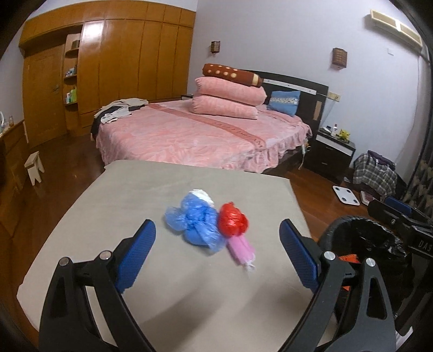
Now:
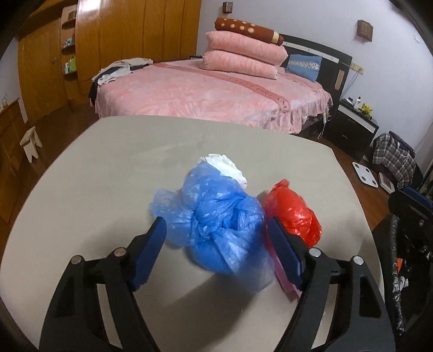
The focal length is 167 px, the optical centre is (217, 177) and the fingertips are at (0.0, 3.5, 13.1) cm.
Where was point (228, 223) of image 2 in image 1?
[201, 219]
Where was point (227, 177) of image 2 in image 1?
[200, 199]
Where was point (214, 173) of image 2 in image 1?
[195, 198]
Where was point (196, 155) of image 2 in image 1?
[187, 190]
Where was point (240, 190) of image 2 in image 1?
[207, 205]
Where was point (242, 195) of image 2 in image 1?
[207, 207]
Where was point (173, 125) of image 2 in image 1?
[170, 169]
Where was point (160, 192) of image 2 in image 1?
[169, 207]
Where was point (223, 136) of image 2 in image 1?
[204, 177]
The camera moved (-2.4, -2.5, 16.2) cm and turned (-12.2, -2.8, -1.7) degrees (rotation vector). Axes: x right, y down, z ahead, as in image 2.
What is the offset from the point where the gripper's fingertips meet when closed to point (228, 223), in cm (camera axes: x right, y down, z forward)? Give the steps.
In image 1: (201, 219)
Lens distortion: small
With the camera's turn undone = (201, 219) rotated by (12.2, 2.8, 1.7) degrees = (209, 182)
Disparity in y = 182 - 223 = -41 px
Pixels from centre = 182 - 177 = 5 px
Depth = (focal length · move down - pixels from centre · move ahead) / disparity = (167 · (-2.5) - 5 · 16.2) / (-41) = (-417.5 - 81) / (-41) = -498.5 / (-41) = 12.2 cm
Right of the camera = (x - centre x) · depth / focal length = (228 - 217) · 12.2 / 167 = 0.8 cm
Down from the camera = (y - centre y) · depth / focal length = (223 - 177) · 12.2 / 167 = 3.4 cm
Offset = (right, down, depth) - fingertips = (0.8, 3.4, 12.2) - (0.0, 3.5, 13.1) = (0.8, -0.1, -0.9) cm
Would closing now pinch that exact spot? yes
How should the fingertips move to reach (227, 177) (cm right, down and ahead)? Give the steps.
In image 1: (200, 199)
Lens distortion: small
With the camera's turn undone = (200, 199) rotated by (12.2, 2.8, 1.7) degrees = (208, 163)
Disparity in x = 208 - 227 = -19 px
Pixels from centre = 208 - 217 = -9 px
Depth = (focal length · move right - pixels from centre · move ahead) / disparity = (167 · (-2.4) - (-9) · 16.2) / (-19) = (-400.8 - (-145.8)) / (-19) = -255 / (-19) = 13.4 cm
Right of the camera = (x - centre x) · depth / focal length = (227 - 217) · 13.4 / 167 = 0.8 cm
Down from the camera = (y - centre y) · depth / focal length = (177 - 177) · 13.4 / 167 = 0.0 cm
Offset = (right, down, depth) - fingertips = (0.8, 0.0, 13.4) - (0.0, 3.5, 13.1) = (0.8, -3.5, 0.3) cm
Would closing now pinch that exact spot? no
